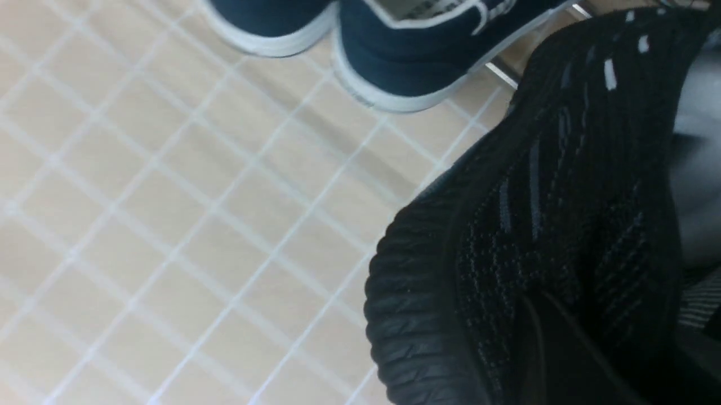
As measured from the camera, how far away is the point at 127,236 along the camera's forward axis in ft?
1.042

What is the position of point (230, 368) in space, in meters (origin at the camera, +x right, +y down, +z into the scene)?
(-0.080, 0.100, 0.313)

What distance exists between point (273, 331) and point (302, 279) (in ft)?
0.119

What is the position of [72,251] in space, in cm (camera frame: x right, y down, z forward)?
(-17.7, 2.8, 31.5)

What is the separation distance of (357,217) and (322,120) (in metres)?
0.068

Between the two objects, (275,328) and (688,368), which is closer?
(688,368)

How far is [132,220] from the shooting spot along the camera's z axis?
0.319 meters

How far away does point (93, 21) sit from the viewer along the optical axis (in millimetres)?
333

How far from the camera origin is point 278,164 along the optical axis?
33.0cm

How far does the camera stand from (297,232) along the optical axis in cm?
32.5

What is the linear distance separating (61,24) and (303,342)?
25.8 centimetres

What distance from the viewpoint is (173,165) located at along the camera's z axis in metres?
0.325

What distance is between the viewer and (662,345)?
3.69 inches

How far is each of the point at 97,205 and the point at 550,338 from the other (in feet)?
0.989

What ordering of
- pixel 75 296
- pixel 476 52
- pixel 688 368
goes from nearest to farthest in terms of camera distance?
pixel 688 368 → pixel 476 52 → pixel 75 296

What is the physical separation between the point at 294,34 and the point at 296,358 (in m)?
0.192

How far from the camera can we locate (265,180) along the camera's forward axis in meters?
0.328

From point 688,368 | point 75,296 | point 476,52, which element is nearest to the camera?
point 688,368

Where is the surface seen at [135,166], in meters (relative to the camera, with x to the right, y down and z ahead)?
(-0.143, -0.025, 0.323)

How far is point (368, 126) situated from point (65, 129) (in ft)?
0.628

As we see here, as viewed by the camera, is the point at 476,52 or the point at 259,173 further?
the point at 259,173

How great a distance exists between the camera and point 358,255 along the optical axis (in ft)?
1.070

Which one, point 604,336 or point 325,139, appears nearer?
point 604,336
